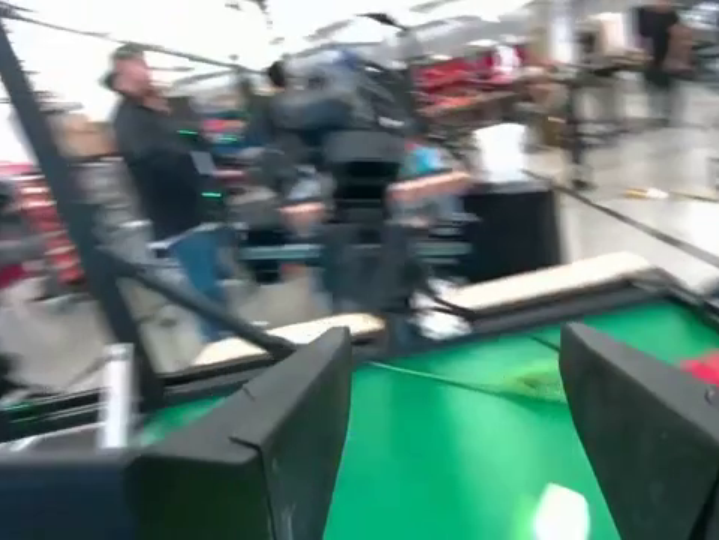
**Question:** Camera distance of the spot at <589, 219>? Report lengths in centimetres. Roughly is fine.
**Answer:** 332 centimetres

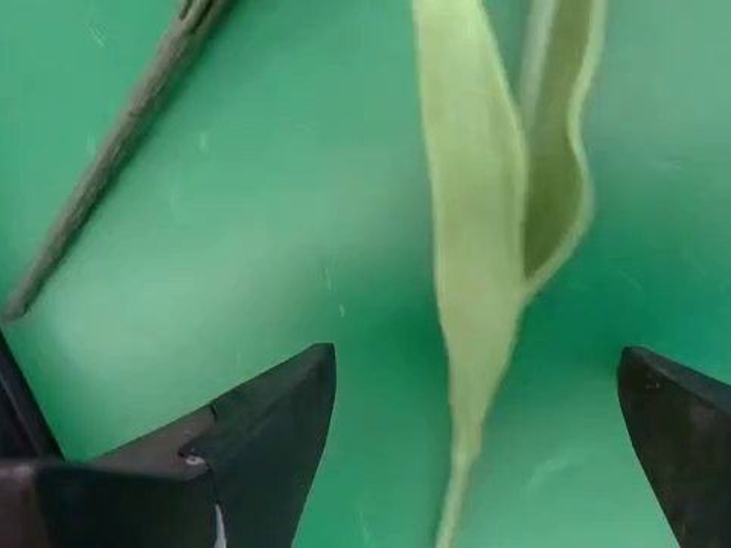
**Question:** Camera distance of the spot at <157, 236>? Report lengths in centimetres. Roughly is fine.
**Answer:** 14 centimetres

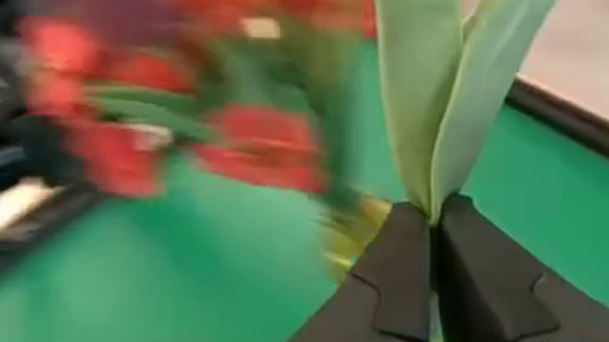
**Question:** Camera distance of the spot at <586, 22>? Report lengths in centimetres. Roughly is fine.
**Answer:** 177 centimetres

